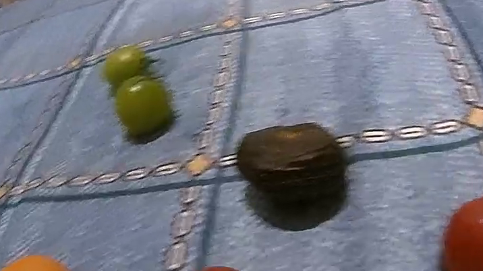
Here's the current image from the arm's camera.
If the image were flipped vertically, which would be further left, the dark wrinkled fruit seen at (292, 164) or the green tomato seen at (142, 103)?
the green tomato
Sweeping your gaze up the frame from its lower edge, which would you notice first, the dark wrinkled fruit seen at (292, 164) or the green tomato seen at (142, 103)?
the dark wrinkled fruit
Which vertical edge of the picture, left or right, is furthest from the green tomato seen at (142, 103)?
right
